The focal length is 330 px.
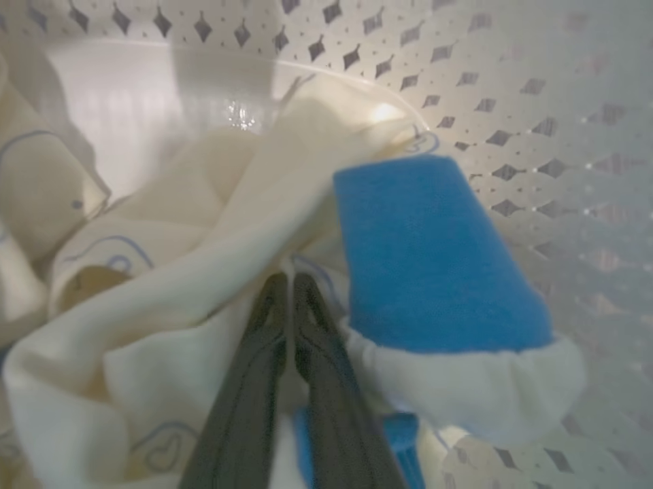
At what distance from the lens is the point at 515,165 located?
0.154 meters

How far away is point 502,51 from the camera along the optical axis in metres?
0.141

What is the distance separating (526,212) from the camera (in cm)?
15.9

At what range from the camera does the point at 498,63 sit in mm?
142

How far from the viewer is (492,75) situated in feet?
0.466

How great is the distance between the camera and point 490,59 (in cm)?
14.0

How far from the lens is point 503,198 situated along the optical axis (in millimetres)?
159
